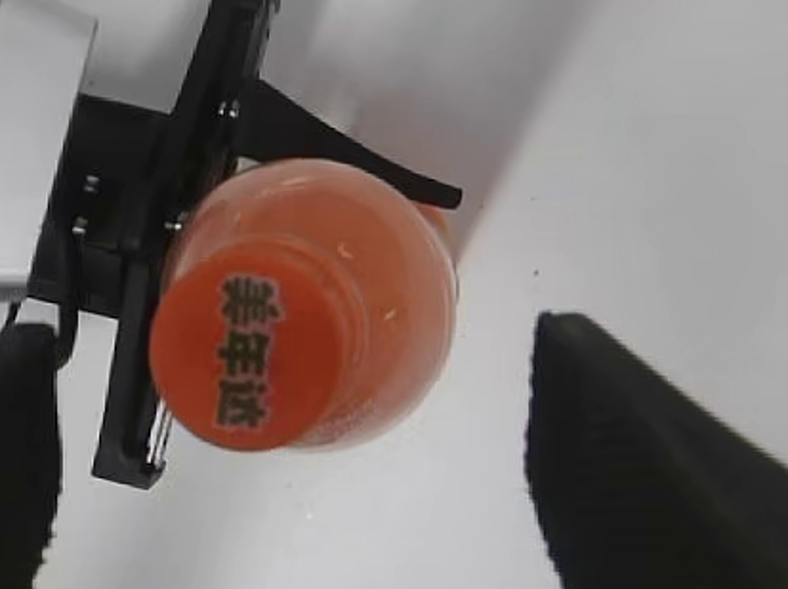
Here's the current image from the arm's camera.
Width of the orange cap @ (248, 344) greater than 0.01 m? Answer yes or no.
yes
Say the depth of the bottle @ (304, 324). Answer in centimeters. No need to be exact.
13
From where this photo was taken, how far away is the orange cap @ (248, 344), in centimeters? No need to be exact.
13
